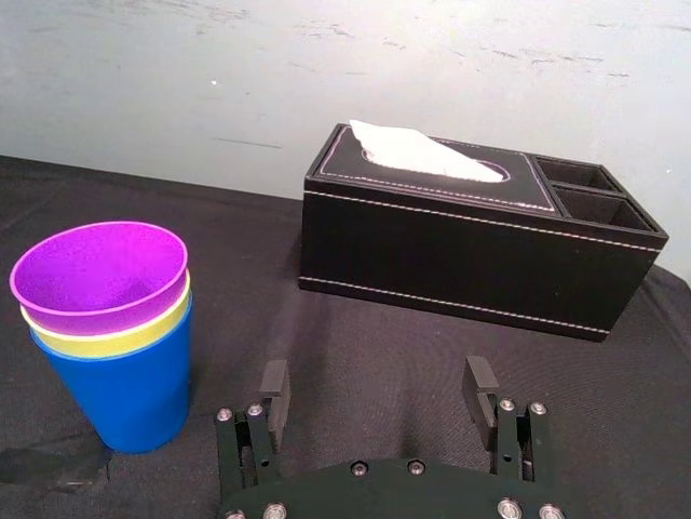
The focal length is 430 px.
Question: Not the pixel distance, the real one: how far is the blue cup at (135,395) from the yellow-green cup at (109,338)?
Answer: Around 3.8 cm

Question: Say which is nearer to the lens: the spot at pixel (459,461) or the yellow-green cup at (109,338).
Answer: The yellow-green cup at (109,338)

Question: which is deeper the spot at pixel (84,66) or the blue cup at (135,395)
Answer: The spot at pixel (84,66)

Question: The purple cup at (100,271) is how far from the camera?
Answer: Around 19.9 cm

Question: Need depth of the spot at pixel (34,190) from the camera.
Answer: Around 41.5 cm

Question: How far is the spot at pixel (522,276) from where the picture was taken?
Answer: Around 29.8 cm

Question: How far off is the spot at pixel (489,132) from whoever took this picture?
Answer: Around 63.6 cm

